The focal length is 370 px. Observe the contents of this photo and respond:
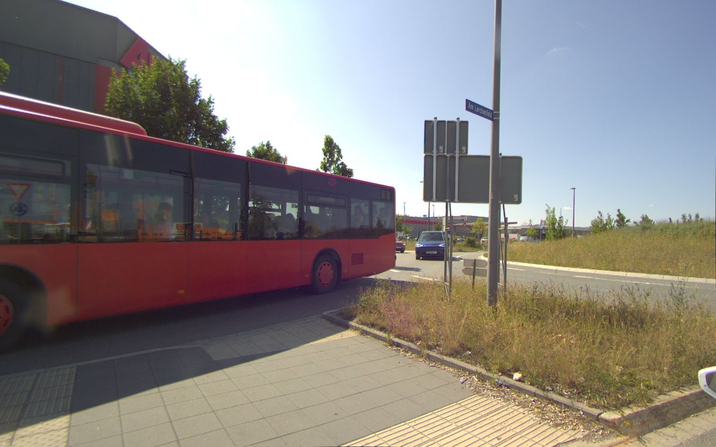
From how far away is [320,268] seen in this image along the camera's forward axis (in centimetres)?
867

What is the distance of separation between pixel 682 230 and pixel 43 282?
2331 cm

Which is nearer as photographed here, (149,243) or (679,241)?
(149,243)

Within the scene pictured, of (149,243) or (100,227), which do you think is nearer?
(149,243)

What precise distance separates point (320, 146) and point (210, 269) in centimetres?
1319

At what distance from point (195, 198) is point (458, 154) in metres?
6.03

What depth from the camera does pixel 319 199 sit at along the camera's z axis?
474 inches

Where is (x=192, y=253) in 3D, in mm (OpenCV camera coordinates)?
(-2773, 431, 6039)

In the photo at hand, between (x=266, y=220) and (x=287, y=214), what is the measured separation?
1.20 metres

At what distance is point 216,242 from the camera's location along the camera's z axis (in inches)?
253

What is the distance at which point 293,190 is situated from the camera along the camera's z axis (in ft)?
30.4

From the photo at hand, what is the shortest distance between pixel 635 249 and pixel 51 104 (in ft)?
62.6

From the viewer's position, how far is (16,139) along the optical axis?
4320 mm

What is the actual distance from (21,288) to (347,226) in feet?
22.6

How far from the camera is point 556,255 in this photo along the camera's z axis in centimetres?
1605

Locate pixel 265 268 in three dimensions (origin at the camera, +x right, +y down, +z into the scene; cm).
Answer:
(-191, 82, 732)

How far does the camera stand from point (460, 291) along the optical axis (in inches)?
280

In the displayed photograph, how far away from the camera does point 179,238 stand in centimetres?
579

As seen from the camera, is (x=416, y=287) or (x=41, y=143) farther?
(x=416, y=287)

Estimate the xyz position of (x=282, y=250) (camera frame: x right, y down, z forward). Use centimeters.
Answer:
(-164, 48, 767)

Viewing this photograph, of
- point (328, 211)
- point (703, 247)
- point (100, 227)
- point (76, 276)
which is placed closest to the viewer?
point (76, 276)

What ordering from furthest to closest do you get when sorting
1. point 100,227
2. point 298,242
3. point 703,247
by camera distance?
1. point 703,247
2. point 298,242
3. point 100,227

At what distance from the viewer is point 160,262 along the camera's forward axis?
5.63 m
